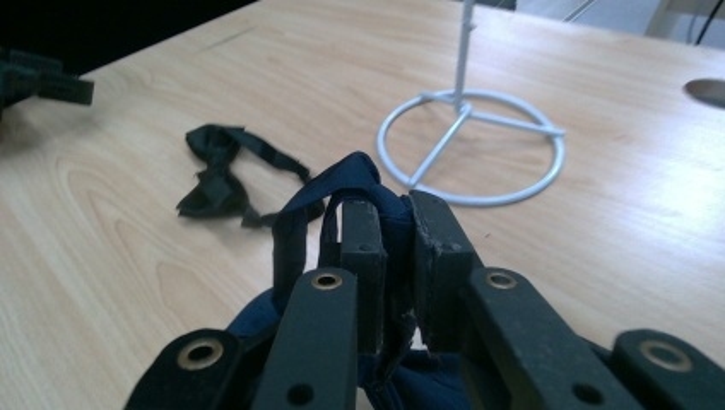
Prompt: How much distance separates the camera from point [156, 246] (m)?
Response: 0.240 m

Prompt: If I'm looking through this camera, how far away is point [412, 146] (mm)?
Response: 288 mm

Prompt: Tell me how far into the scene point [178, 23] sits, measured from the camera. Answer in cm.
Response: 79.1 cm

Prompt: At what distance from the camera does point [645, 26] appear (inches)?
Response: 69.1 in

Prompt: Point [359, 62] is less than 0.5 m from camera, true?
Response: yes

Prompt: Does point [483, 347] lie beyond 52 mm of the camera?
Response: yes

